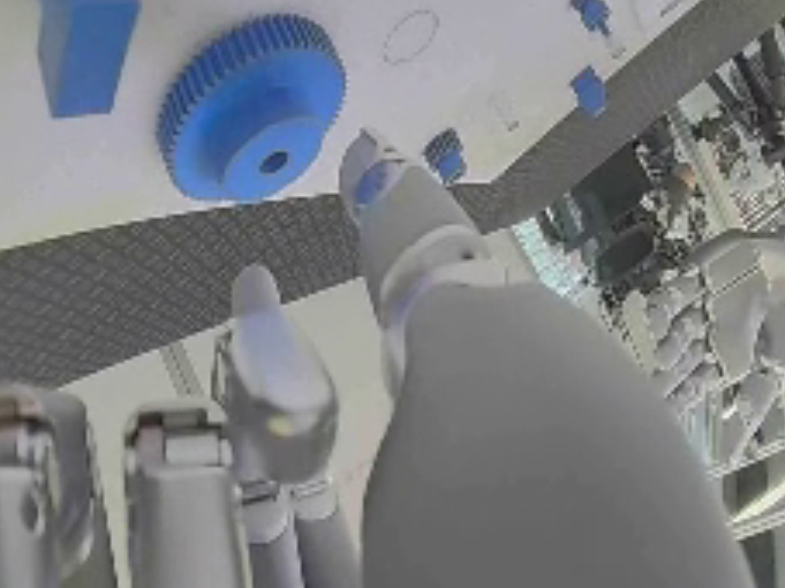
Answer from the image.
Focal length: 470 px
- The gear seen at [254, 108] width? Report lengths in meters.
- Roughly 0.056m
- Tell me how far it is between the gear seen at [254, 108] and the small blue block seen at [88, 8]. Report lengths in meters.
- Roughly 0.063m
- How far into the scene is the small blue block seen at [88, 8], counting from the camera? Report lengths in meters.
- Roughly 0.055m
